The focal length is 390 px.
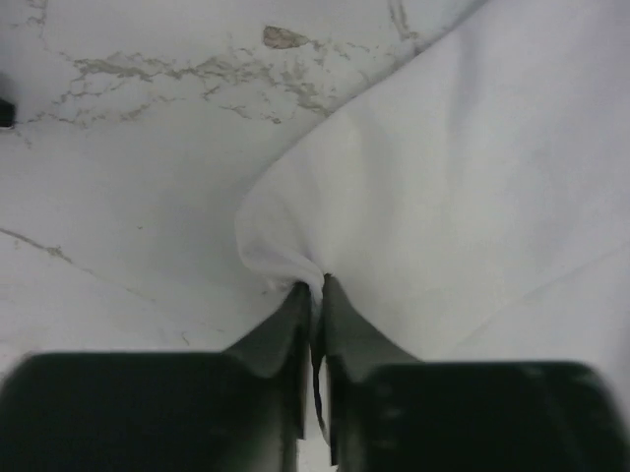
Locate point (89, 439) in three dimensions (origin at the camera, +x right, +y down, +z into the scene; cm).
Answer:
(-1.8, 1.6, 2.9)

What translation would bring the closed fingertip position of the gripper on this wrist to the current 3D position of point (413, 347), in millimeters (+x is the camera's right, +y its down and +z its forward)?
(40, 27, 9)

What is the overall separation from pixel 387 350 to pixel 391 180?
0.075m

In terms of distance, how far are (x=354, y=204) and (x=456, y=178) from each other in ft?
0.122

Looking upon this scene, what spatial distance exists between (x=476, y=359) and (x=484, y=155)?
0.084m

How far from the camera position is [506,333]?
0.157 meters

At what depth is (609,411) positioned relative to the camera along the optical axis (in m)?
0.032

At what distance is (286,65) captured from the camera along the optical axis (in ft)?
0.425

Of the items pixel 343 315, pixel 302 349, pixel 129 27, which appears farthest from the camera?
pixel 129 27

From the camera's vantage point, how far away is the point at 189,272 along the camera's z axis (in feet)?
0.500

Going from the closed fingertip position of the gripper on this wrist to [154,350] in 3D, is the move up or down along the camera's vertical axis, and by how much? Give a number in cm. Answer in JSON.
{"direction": "down", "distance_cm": 3.0}

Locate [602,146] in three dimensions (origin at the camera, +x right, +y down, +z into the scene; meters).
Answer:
(0.098, -0.032, 0.132)

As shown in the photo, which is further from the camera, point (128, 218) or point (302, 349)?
point (128, 218)

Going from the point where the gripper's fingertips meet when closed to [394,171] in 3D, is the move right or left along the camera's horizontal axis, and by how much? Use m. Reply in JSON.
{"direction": "right", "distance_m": 0.028}

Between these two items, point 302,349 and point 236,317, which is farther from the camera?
point 236,317

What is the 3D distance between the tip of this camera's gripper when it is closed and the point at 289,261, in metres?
0.014

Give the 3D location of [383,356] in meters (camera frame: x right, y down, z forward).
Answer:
(0.012, 0.023, 0.074)

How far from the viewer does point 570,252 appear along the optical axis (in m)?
0.145

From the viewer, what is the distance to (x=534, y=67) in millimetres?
126

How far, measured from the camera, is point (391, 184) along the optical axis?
13.8cm

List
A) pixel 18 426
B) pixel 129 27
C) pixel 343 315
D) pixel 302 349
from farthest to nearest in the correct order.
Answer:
pixel 129 27 → pixel 343 315 → pixel 302 349 → pixel 18 426

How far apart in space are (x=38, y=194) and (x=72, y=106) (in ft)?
0.122

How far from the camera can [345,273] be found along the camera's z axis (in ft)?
0.485

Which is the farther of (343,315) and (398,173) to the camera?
(398,173)

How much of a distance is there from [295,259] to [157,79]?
0.080 metres

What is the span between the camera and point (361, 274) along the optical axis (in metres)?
0.148

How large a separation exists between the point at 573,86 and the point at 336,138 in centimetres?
8.1
